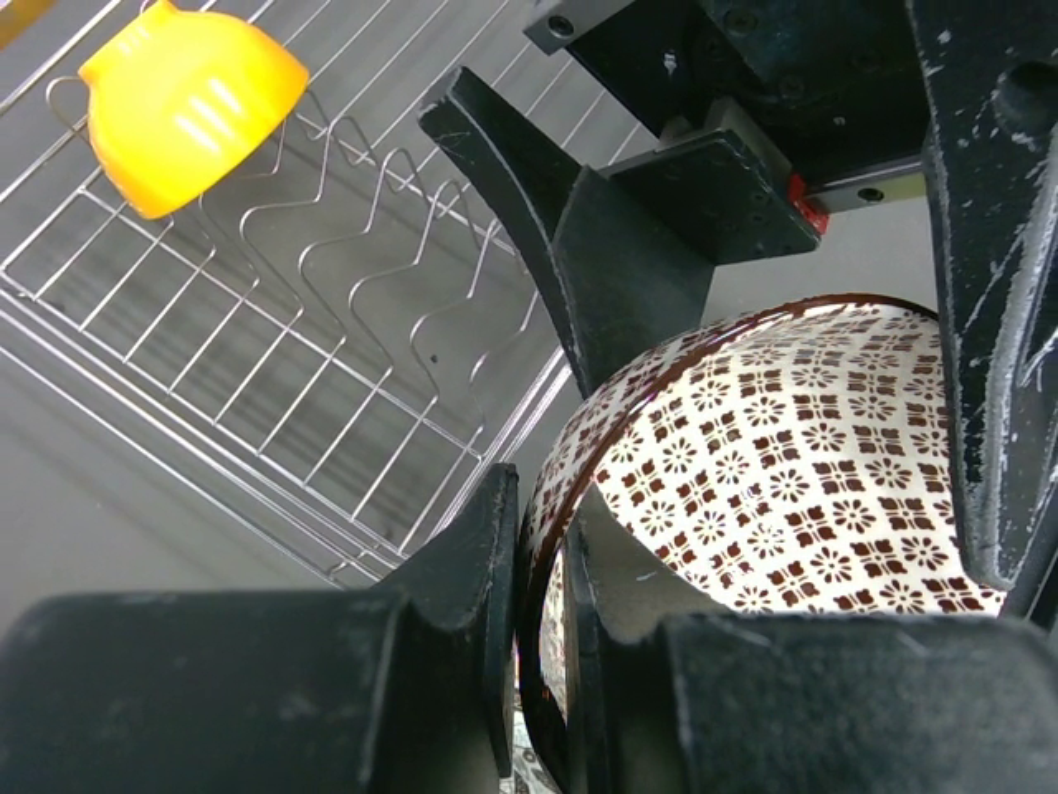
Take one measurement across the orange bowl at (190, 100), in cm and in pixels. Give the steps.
Physical size ≈ 9.6 cm
Edges: (101, 165), (259, 29)
Size in pixels = √((259 - 101)² + (165 - 29)²) = 208 px
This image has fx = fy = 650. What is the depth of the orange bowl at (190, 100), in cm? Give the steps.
Distance = focal length × physical size / size in pixels = 650 × 9.6 / 208 = 30.0 cm
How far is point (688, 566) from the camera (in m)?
0.15
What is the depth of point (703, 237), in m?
0.19
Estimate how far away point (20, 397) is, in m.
0.35
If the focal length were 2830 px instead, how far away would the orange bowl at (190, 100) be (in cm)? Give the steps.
Distance = focal length × physical size / size in pixels = 2830 × 9.6 / 208 = 130.6 cm
